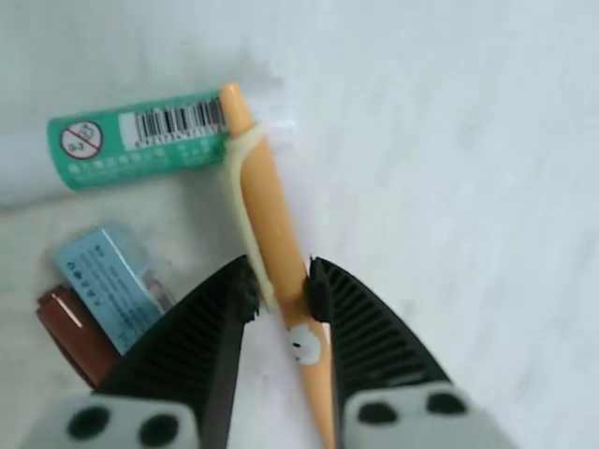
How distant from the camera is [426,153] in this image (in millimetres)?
138

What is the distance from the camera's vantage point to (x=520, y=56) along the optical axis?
0.449 feet

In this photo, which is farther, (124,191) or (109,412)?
(124,191)

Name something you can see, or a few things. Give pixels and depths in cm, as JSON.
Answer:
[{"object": "green tube", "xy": [141, 140], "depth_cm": 11.8}, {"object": "smooth orange pen", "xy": [267, 225], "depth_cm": 12.0}]

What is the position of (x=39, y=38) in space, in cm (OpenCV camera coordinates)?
(-8.1, -5.6, 12.6)

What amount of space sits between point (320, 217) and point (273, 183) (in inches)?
0.99

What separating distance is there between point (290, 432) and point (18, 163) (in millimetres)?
123

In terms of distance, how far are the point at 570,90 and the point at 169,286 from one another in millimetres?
148

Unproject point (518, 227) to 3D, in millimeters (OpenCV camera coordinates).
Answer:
(71, 1, 143)

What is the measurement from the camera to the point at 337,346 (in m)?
0.100

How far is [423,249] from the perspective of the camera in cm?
14.1

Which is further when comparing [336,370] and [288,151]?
[288,151]

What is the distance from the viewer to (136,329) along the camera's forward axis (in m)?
0.126

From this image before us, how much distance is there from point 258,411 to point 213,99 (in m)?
0.107

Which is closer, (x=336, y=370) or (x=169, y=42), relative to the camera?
(x=336, y=370)

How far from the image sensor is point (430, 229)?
0.141 m

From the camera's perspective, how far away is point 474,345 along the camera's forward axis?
14.7cm

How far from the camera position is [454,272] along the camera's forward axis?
0.469 ft
